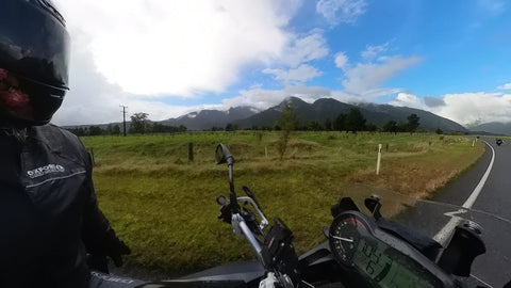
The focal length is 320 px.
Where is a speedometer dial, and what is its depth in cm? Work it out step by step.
Pixel: (346, 236)
Edges: (341, 262), (351, 213)
Span in pixels = √((351 − 341)² + (262 − 213)²) = 50 px
Physical span ≈ 8.0 cm
Distance from the camera = focal length × physical span / span in pixels = 320 × 8.0 / 50 = 51.2 cm
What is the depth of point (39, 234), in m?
0.40
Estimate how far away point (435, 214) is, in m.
0.58
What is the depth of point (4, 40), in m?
0.42
